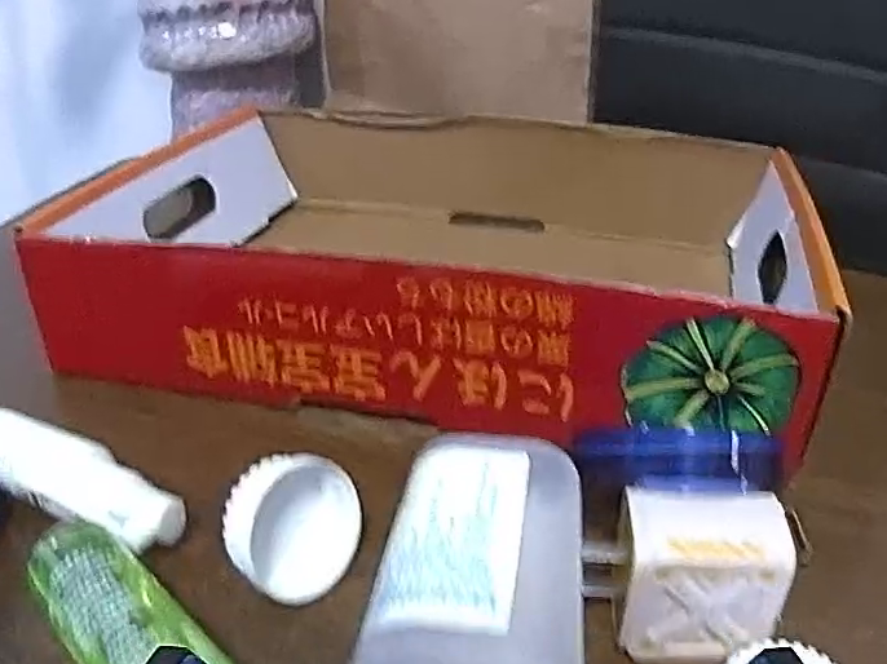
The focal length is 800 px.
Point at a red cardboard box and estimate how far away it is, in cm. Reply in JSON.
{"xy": [361, 350], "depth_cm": 27.8}
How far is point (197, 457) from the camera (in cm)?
28.0
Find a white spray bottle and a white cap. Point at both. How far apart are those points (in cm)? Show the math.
White spray bottle: at (70, 473), depth ≈ 23.2 cm
White cap: at (292, 527), depth ≈ 22.1 cm
Gap in the image plane ≈ 8.0 cm
Depth gap = 23.2 - 22.1 = 1.1 cm
Distance = √(gap in the image plane² + depth gap²) = √(8.0² + 1.1²) = 8.1 cm
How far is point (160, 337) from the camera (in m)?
0.298
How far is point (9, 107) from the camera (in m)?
0.680
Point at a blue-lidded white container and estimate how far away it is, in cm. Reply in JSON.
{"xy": [691, 525], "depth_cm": 19.5}
